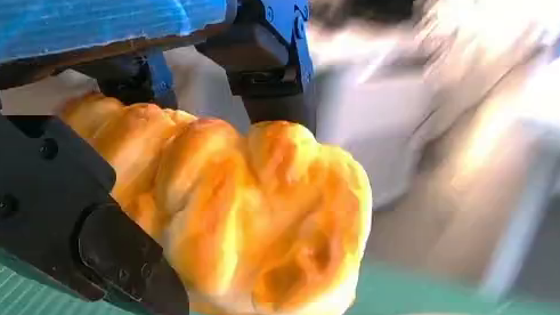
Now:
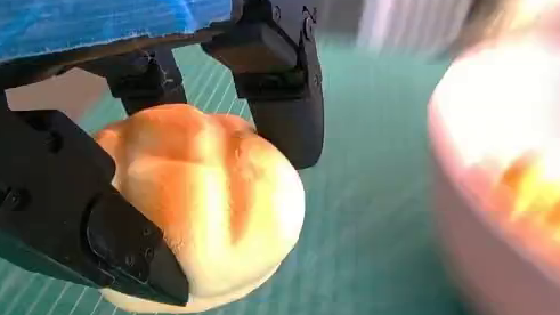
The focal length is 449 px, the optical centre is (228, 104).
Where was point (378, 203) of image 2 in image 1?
out of view
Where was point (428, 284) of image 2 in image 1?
out of view
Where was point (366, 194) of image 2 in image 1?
out of view
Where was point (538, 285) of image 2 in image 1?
out of view
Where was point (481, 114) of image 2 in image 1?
out of view
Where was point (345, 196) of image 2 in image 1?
out of view
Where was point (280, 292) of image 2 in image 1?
out of view
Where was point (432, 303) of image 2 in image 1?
out of view
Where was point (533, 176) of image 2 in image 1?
out of view
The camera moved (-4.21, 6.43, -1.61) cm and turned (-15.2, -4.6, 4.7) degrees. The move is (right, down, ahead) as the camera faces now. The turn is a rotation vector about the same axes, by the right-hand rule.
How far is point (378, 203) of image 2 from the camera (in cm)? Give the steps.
In image 1: out of view, so can't triangulate
Depth by eye ≈ 27.3 cm
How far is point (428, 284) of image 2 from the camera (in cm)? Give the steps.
In image 1: out of view, so can't triangulate
Depth by eye ≈ 22.6 cm
